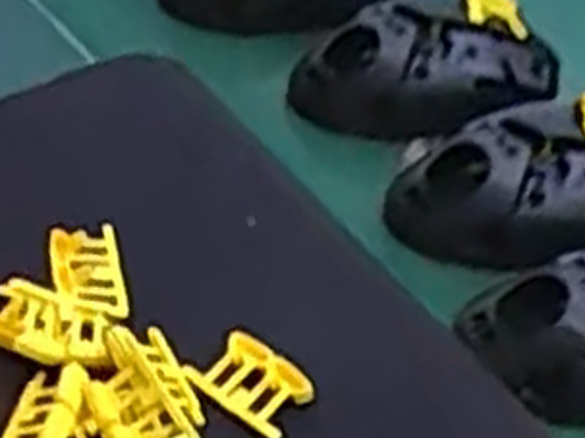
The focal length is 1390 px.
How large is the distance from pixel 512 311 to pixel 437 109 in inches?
5.19

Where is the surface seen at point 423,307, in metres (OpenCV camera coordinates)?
(0.050, 0.034, 0.542)

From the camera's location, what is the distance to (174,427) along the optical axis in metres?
0.460

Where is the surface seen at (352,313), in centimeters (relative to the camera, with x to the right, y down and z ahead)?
(2.3, 3.6, 53.5)

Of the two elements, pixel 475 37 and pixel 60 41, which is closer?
pixel 475 37

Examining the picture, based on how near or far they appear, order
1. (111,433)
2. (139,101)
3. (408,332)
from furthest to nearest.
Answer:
(139,101)
(408,332)
(111,433)

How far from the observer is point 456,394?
0.502m

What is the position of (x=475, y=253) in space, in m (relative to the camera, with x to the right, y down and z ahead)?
(0.072, 0.014, 0.565)

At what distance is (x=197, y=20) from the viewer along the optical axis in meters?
0.677

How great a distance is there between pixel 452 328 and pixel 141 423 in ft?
0.444

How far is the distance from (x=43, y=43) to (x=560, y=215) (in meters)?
0.307

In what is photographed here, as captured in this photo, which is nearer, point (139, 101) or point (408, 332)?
point (408, 332)

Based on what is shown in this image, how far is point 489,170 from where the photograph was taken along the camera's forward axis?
0.559 metres

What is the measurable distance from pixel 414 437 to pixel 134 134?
17.9 cm

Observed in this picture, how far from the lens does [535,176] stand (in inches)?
22.14

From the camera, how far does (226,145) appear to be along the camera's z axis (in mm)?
568

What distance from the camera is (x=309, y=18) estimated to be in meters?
0.676

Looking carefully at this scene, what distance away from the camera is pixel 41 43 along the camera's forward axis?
734 millimetres

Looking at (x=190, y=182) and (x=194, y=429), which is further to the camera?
(x=190, y=182)

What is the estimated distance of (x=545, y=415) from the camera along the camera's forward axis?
0.502 m

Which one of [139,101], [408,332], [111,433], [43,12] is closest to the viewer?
[111,433]

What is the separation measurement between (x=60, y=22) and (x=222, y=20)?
96 millimetres
